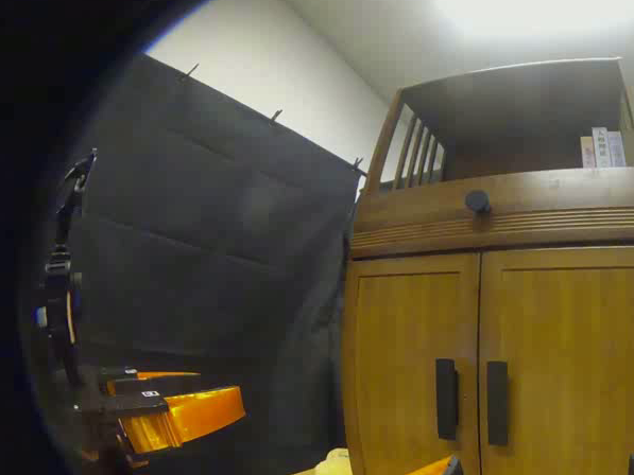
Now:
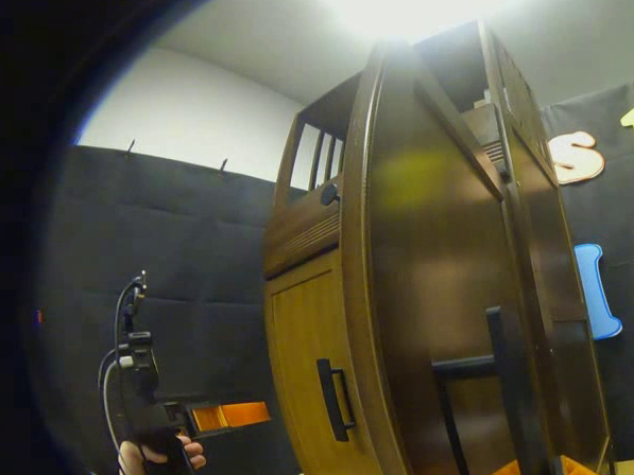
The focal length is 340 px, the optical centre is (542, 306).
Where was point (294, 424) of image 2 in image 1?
[359, 415]
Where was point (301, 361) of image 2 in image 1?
[391, 351]
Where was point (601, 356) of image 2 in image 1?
hidden
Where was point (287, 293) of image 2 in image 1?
[383, 279]
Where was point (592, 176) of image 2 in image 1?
out of view
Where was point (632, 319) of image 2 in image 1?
out of view
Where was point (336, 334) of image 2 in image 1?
[454, 334]
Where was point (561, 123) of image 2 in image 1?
hidden
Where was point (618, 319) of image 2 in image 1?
out of view
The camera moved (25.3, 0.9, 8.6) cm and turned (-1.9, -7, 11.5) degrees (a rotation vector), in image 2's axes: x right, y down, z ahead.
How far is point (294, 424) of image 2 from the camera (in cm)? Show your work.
Match in image 1: (359, 415)
Lens distortion: too large to triangulate
Estimated depth ≈ 48.7 cm
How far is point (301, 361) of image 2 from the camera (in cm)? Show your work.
Match in image 1: (391, 351)
Lens distortion: too large to triangulate
Estimated depth ≈ 48.0 cm
